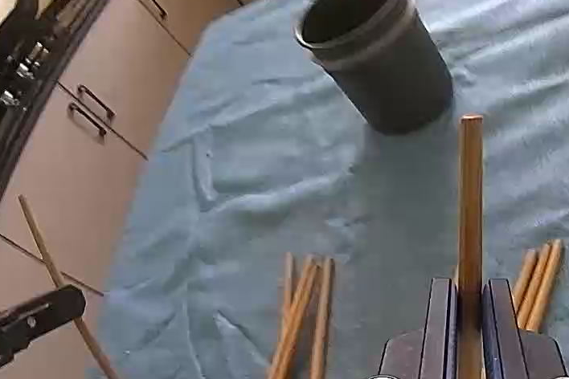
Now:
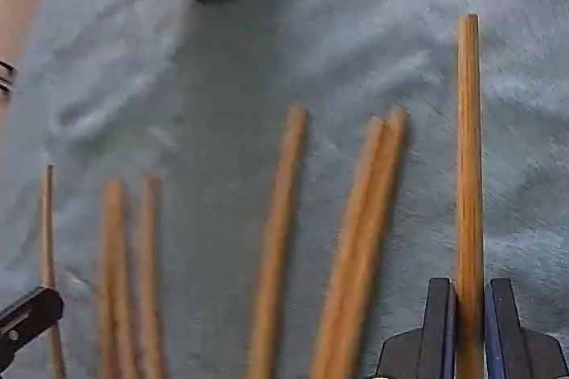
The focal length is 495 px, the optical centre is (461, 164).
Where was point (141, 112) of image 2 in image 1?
[319, 205]
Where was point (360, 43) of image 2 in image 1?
[519, 194]
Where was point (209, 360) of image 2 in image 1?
out of view
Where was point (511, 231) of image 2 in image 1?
out of view
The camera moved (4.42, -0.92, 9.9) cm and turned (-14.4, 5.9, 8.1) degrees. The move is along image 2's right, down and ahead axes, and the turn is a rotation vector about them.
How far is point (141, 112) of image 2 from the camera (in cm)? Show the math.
In image 1: (319, 205)
Lens distortion: too large to triangulate
Depth ≈ 24.6 cm
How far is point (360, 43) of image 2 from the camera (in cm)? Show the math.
In image 1: (519, 194)
Lens distortion: small
Without the rotation = (519, 194) rotated by (14.4, -5.9, -8.1) degrees = (463, 64)
Shift in x = 463 - 360 = 103 px
Pixels from centre = 463 - 461 = 2 px
Depth = (focal length · move right - pixels from centre · move ahead) / shift = (495 · 4.42 - 2 · 9.9) / 103 = (2187.9 - 19.8) / 103 = 2168.1 / 103 = 21.0 cm
